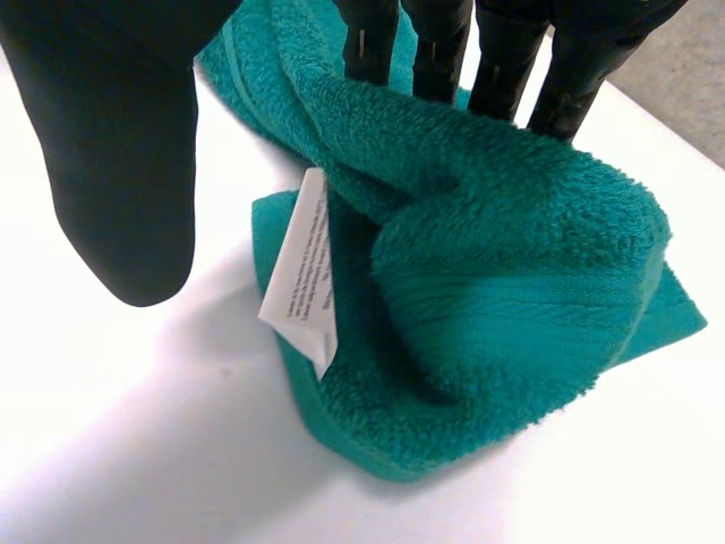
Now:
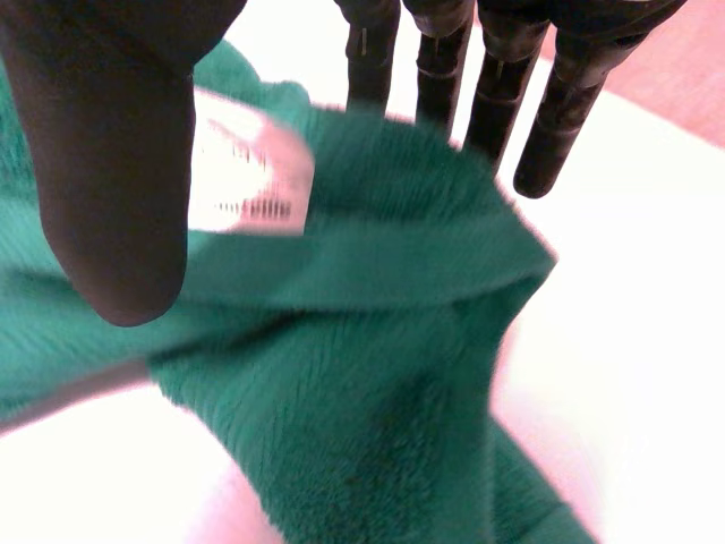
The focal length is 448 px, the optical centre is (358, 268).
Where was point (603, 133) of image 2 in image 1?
[702, 186]
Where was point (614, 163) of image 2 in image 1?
[713, 212]
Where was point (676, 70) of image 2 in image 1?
out of view
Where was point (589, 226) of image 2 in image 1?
[700, 256]
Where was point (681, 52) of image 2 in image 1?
out of view
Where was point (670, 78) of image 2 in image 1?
out of view
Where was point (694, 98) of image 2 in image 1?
out of view
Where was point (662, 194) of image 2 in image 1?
out of view
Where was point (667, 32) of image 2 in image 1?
out of view
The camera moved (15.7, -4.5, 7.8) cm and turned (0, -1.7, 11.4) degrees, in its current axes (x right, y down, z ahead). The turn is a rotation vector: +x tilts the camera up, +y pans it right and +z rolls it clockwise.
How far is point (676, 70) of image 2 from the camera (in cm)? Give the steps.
In image 1: out of view, so can't triangulate
Depth ≈ 47.5 cm
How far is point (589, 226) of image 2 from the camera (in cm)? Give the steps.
In image 1: (700, 256)
Lens distortion: small
Without the rotation = (700, 256) rotated by (0, 1.7, -11.4) degrees = (712, 185)
Disparity in x = 712 - 589 = 123 px
Pixels from centre = 712 - 358 = 354 px
Depth = (focal length * move right - pixels from centre * move ahead) / disparity = (448 * 15.7 - 354 * 7.8) / 123 = (7033.6 - 2761.2) / 123 = 4272.4 / 123 = 34.7 cm
